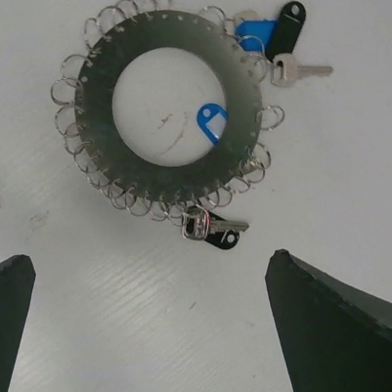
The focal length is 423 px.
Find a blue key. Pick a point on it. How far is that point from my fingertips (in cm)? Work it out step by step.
Where the fingertips would meet: pixel (148, 262), depth ≈ 14.9 cm
Blue key: pixel (254, 32), depth ≈ 31.8 cm
Forward = object depth - fingertip depth = 31.8 - 14.9 = 16.9 cm
Right of the fingertips ≈ 7.9 cm
Down from the fingertips ≈ -15.3 cm
Distance = √(forward² + right² + down²) = √(16.9² + 7.9² + (-15.3)²) = 24.1 cm
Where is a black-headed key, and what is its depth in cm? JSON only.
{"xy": [213, 230], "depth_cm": 32.3}
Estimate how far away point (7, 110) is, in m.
0.295
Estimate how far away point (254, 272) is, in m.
0.333
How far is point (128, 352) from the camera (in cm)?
31.9
